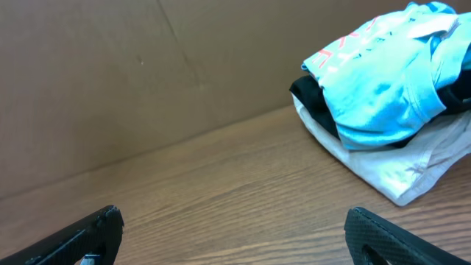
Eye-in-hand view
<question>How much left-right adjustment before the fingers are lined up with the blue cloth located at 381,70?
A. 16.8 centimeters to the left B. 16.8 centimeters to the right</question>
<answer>B.</answer>
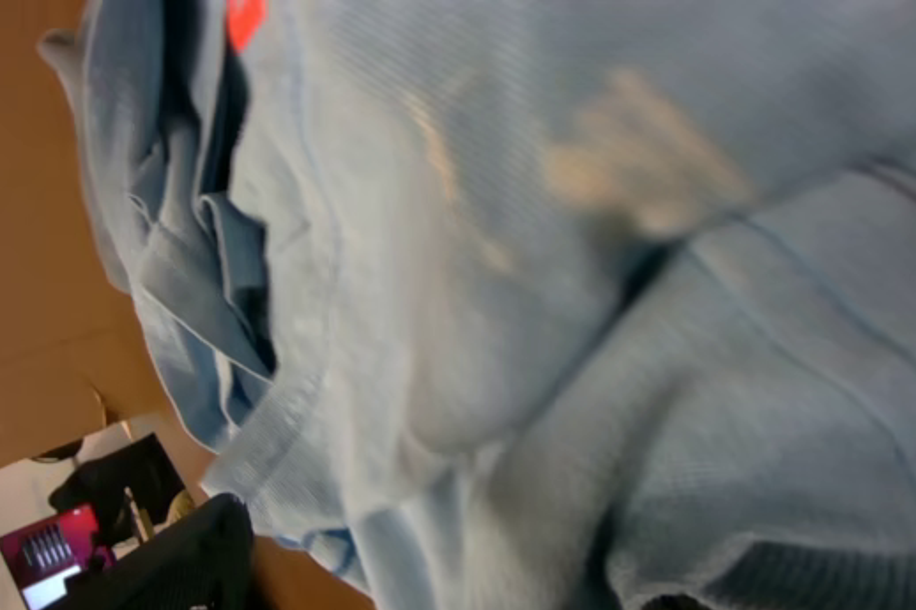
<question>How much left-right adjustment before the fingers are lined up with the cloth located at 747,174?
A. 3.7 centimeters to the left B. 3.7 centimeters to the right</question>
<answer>B.</answer>
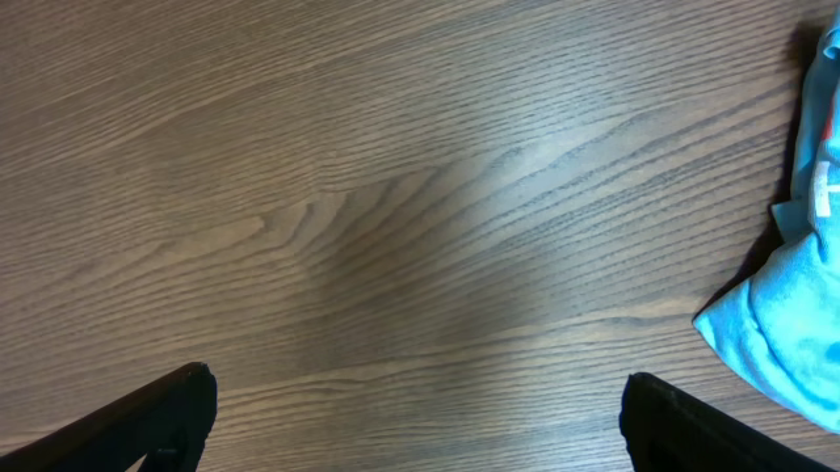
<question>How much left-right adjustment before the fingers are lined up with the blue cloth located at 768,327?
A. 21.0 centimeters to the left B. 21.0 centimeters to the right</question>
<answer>B.</answer>
